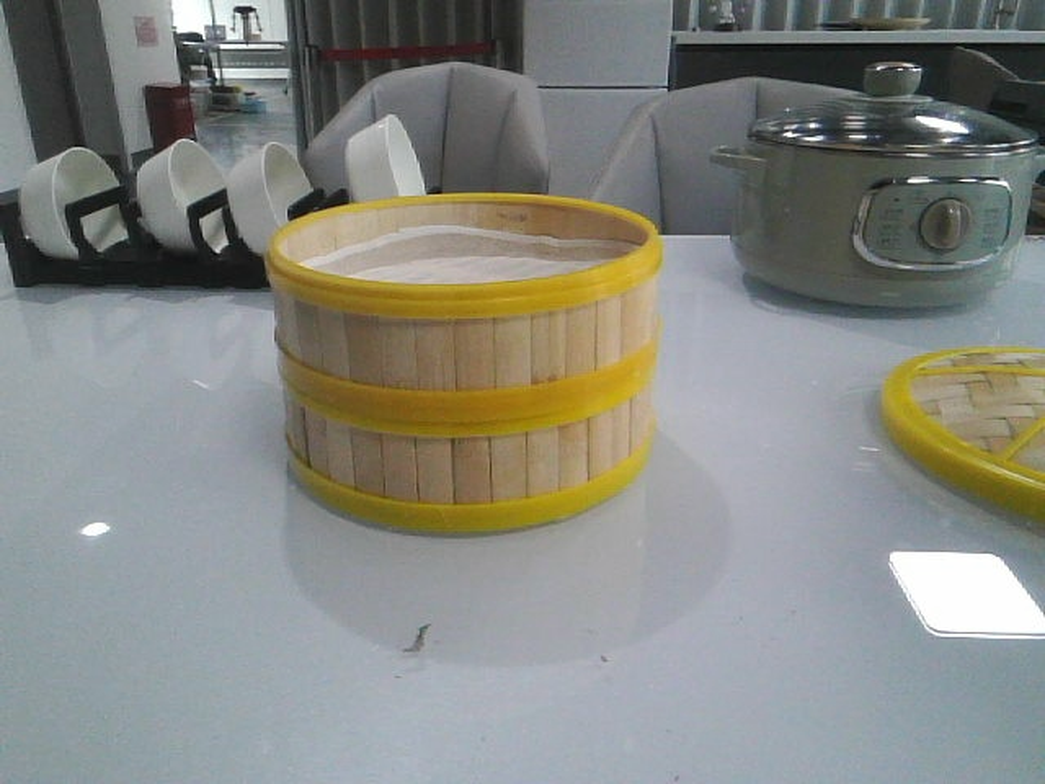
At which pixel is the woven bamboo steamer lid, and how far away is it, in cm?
(978, 412), 45.9 cm
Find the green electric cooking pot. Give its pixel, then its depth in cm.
(862, 227), 64.2 cm
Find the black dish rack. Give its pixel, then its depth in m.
(106, 250), 0.841 m
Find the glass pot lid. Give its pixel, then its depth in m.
(892, 111), 0.698 m
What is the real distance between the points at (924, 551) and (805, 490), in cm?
6.9
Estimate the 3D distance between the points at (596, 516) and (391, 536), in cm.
10.6
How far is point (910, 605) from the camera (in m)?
0.354
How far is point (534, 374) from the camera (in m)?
0.377
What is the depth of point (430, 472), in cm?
38.9
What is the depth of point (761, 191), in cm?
70.4
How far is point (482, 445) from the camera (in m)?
0.384
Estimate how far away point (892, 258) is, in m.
0.640
